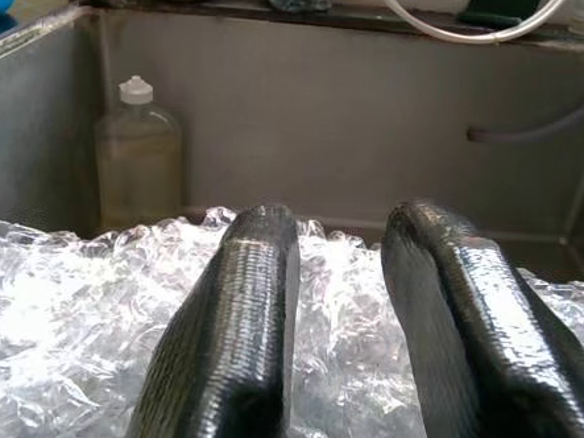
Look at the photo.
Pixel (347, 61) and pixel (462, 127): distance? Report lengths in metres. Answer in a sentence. Between pixel (347, 61) and pixel (462, 127), the distance is 0.142 m.
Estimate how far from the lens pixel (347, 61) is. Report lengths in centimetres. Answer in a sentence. Pixel (347, 61) is at a depth of 51.5 cm.
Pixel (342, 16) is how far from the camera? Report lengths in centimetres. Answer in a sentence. From where the picture was taken, pixel (342, 16) is about 49.2 cm away.
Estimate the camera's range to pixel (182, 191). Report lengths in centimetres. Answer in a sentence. From where the picture was taken, pixel (182, 191) is about 57.5 cm away.
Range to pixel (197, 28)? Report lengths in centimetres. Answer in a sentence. The range from the camera to pixel (197, 28) is 50.5 cm.
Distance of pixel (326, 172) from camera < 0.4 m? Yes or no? No
